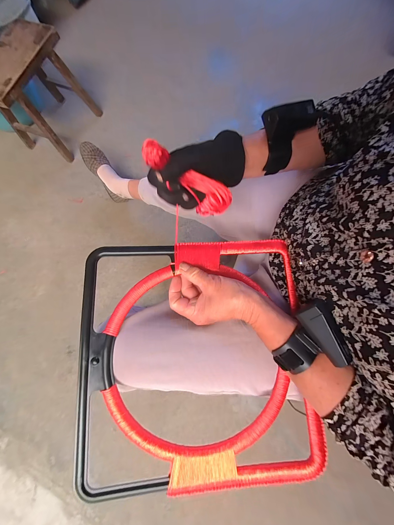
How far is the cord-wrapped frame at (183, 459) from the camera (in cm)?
28.9
